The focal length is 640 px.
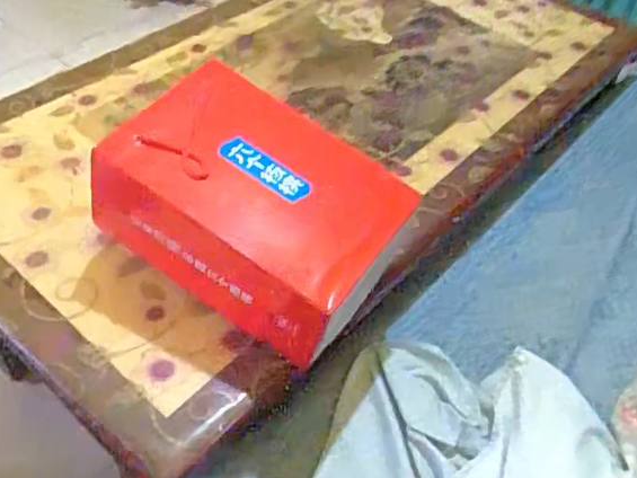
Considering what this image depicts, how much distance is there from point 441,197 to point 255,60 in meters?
0.483

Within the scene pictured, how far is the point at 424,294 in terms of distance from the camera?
3.298 feet

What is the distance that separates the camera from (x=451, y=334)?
95.7 centimetres

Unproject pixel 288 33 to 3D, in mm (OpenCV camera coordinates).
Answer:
(-65, -434, 1348)

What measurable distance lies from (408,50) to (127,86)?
0.563 meters

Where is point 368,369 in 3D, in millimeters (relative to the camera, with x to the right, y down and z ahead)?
(68, 179, 883)

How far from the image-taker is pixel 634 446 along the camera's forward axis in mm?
824

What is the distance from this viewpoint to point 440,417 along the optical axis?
2.767 ft

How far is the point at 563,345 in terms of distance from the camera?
0.985 meters

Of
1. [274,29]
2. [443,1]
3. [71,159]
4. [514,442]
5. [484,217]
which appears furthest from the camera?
[443,1]

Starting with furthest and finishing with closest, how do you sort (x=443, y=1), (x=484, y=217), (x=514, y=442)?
(x=443, y=1) > (x=484, y=217) > (x=514, y=442)

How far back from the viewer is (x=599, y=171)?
1273 mm

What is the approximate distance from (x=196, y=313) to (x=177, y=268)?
0.062 metres

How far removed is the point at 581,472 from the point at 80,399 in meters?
0.590

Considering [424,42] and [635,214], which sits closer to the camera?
[635,214]

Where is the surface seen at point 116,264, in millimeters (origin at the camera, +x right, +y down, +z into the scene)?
(-269, 34, 841)

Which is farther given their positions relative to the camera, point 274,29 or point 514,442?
point 274,29

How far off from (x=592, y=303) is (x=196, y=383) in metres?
0.658

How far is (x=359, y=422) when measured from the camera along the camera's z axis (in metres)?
0.841

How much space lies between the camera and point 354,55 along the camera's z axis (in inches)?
49.64

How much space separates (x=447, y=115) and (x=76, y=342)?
2.476ft

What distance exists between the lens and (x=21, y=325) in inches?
30.84

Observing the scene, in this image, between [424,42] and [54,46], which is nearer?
[424,42]
